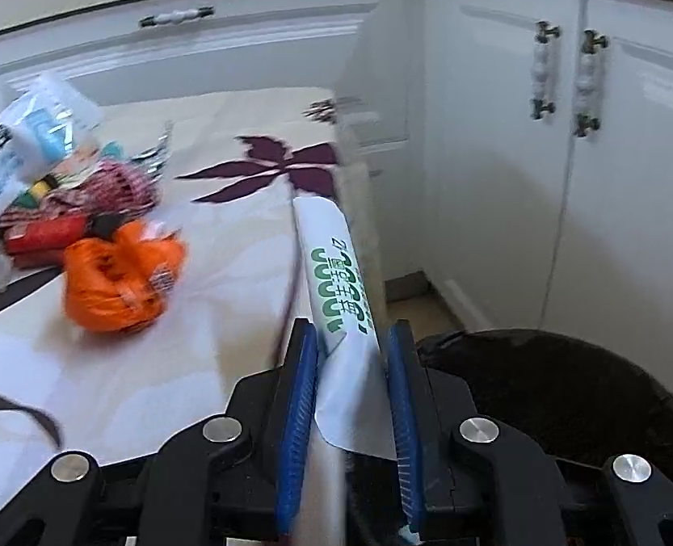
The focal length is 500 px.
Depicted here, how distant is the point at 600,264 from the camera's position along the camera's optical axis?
20.69 inches

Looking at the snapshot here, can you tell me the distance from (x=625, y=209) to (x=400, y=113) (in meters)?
0.507

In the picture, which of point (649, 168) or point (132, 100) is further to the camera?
point (132, 100)

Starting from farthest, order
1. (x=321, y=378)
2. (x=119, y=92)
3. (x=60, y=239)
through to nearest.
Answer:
1. (x=119, y=92)
2. (x=60, y=239)
3. (x=321, y=378)

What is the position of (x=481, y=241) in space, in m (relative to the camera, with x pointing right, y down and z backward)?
(0.240, -0.049, -0.801)

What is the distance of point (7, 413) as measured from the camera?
0.498ft

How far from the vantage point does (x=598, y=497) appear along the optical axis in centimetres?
6.8

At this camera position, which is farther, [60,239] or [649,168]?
[649,168]

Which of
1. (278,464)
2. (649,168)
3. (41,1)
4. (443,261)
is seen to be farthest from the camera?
(443,261)

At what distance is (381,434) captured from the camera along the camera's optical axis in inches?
4.40

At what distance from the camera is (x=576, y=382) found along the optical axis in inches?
15.91

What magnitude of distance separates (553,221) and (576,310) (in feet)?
0.392

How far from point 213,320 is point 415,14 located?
76.1 cm

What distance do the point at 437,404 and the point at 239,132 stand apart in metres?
0.340

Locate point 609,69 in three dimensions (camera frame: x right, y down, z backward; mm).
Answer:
(282, -203, -427)

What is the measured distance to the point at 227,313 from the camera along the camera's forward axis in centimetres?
19.9

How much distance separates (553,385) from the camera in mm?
417

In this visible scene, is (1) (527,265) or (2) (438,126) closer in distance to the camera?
(1) (527,265)

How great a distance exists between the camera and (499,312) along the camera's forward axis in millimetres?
799

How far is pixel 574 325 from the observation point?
597 mm

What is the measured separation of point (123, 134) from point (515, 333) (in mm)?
397

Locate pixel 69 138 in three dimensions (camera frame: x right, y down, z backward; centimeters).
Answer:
(-11.7, -5.5, -18.9)

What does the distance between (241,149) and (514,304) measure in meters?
0.539
